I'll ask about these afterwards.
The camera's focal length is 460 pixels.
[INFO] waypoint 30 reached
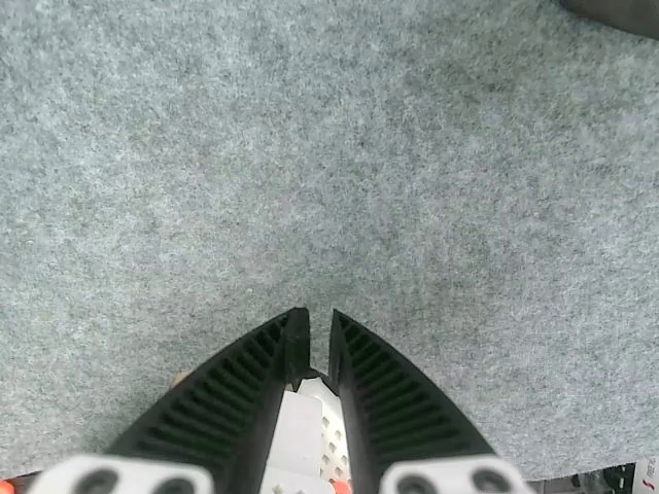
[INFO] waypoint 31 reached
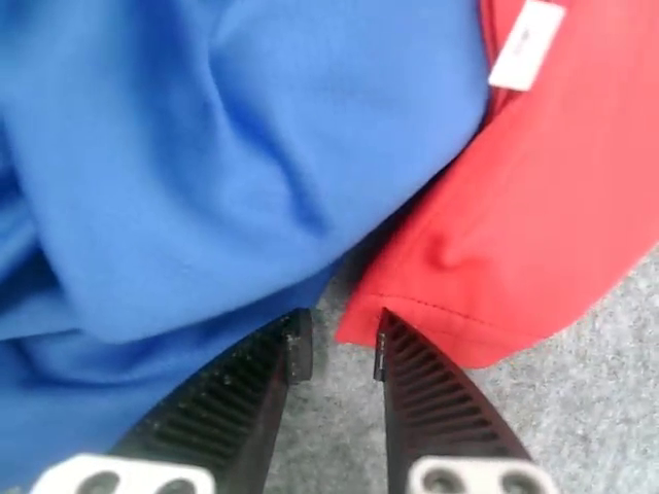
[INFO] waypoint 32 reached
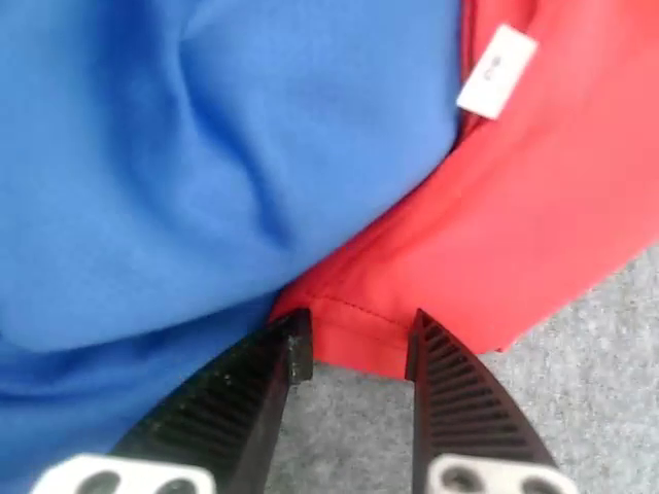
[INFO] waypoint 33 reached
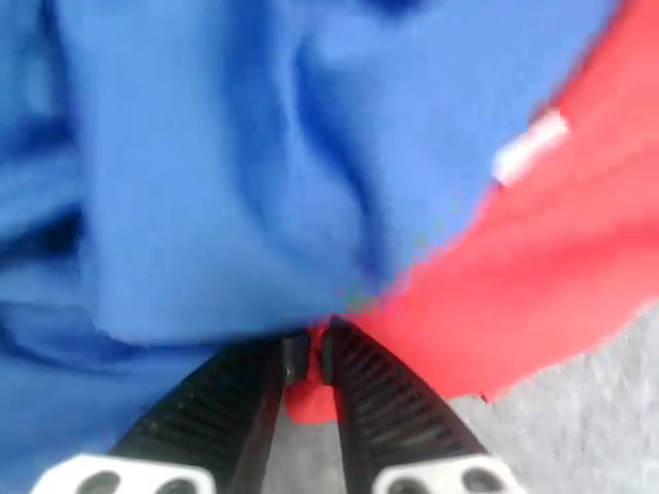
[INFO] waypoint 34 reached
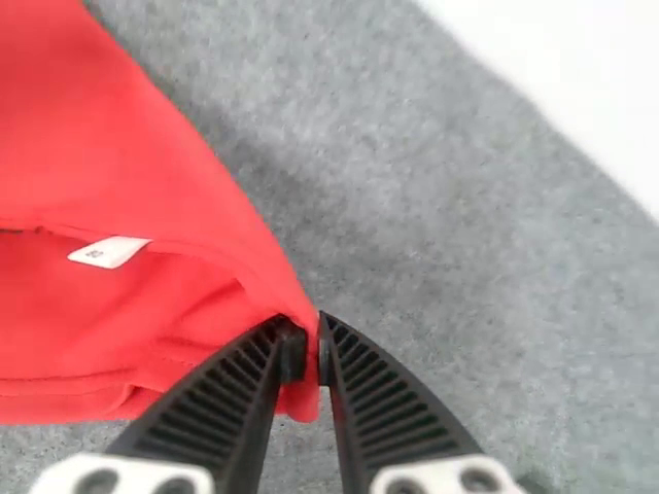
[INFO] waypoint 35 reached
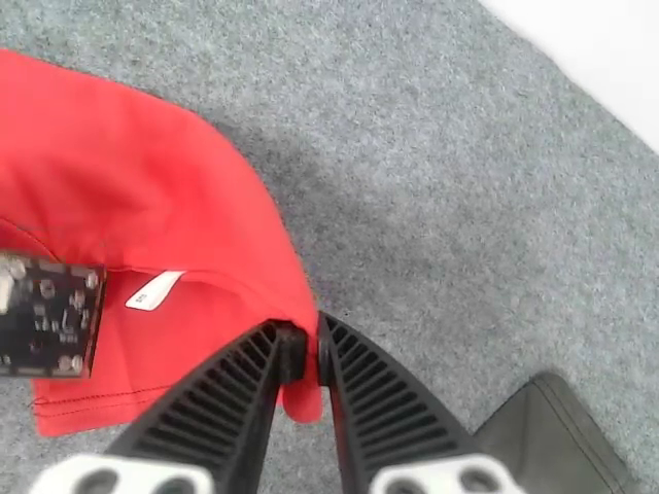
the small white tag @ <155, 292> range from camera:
23.1 centimetres
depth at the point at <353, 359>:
11.5 centimetres
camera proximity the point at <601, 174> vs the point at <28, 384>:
The point at <28, 384>
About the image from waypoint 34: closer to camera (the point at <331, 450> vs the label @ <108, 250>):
The label @ <108, 250>
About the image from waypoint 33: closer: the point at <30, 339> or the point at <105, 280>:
The point at <105, 280>
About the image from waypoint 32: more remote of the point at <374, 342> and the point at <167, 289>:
The point at <374, 342>
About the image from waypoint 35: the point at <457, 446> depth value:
8.4 centimetres
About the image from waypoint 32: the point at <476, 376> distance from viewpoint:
10.1 centimetres
